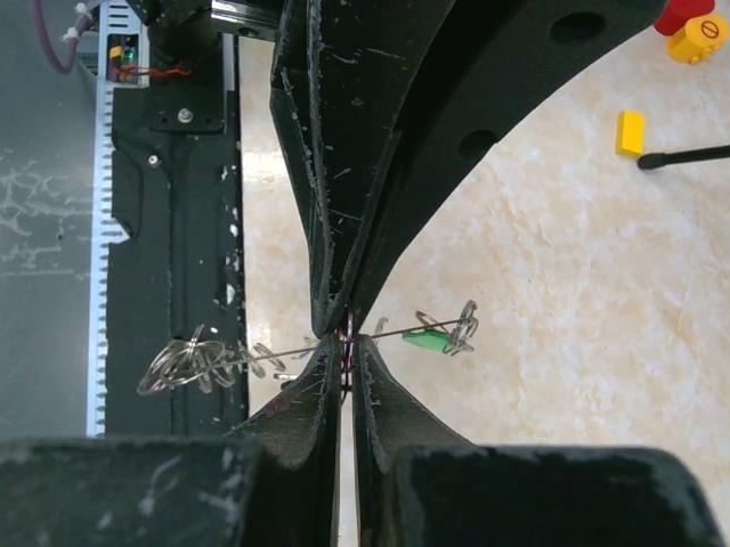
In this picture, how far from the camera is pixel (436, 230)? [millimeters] ~501 millimeters.
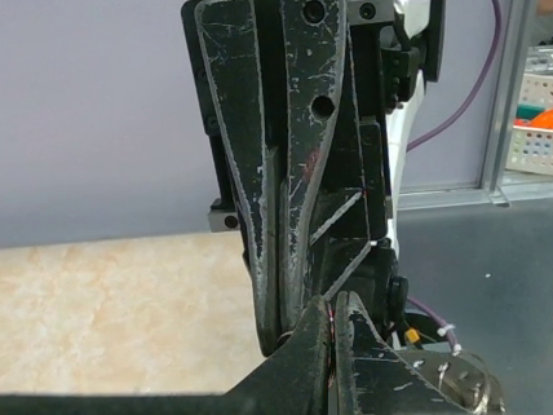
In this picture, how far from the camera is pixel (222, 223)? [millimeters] ~249 millimeters.
